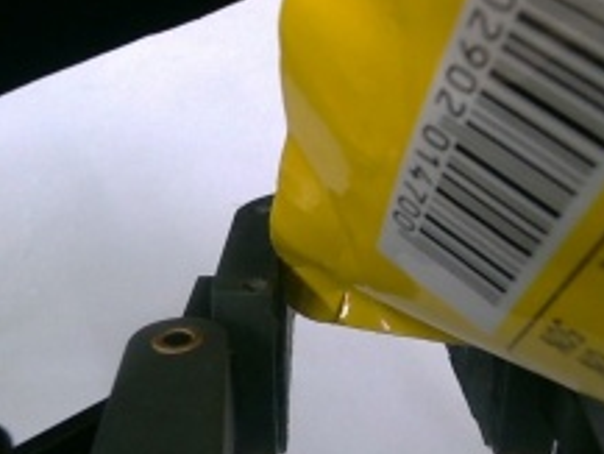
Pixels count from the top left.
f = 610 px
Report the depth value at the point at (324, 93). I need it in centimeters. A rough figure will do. Approximately 7 centimeters.
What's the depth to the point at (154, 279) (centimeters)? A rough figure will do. Approximately 27 centimeters.
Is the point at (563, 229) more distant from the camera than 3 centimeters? Yes.
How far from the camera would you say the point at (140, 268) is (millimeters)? Approximately 273 millimeters.
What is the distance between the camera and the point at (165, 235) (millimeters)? Approximately 284 millimeters.
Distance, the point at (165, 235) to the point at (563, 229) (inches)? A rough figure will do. Approximately 10 inches.
